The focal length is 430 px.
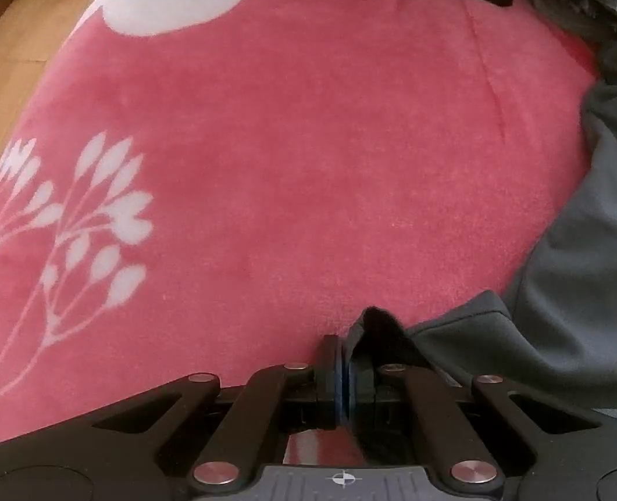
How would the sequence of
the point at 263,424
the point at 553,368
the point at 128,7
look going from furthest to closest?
the point at 128,7 > the point at 553,368 > the point at 263,424

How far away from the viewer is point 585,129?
22.3cm

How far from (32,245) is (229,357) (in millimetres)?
96

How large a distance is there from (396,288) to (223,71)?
5.08 inches

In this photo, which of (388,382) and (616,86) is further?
(616,86)

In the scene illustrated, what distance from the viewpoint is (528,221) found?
193 millimetres

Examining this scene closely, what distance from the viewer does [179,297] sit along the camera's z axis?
6.06 inches

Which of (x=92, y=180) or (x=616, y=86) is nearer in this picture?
(x=92, y=180)

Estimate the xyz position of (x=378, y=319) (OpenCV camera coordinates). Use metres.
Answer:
(0.022, 0.022, 0.138)

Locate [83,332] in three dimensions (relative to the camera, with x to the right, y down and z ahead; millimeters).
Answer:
(-84, 30, 145)

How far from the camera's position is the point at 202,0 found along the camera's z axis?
0.697 ft

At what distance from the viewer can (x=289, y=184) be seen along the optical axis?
17.6cm

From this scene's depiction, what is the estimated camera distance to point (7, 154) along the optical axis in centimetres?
17.4

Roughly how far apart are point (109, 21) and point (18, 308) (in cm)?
16.2

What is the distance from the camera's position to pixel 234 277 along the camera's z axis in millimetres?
159

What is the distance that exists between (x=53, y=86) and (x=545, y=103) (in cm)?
28.3

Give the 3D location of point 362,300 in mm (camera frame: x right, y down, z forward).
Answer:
(20, 19, 163)

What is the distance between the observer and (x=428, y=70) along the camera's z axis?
0.723ft

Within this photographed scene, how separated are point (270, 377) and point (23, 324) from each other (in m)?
0.114

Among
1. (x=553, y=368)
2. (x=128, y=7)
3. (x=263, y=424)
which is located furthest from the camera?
(x=128, y=7)

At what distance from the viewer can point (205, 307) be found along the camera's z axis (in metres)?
0.154
